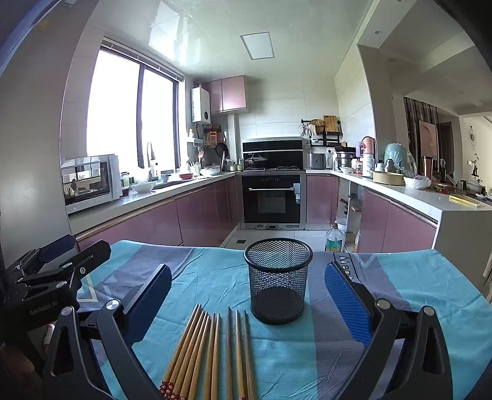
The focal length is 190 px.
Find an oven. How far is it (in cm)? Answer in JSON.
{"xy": [272, 198], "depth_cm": 237.7}
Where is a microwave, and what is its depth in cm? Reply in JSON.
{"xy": [91, 181], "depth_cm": 66.7}
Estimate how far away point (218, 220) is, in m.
1.928
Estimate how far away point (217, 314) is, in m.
0.249
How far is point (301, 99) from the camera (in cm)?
238.1
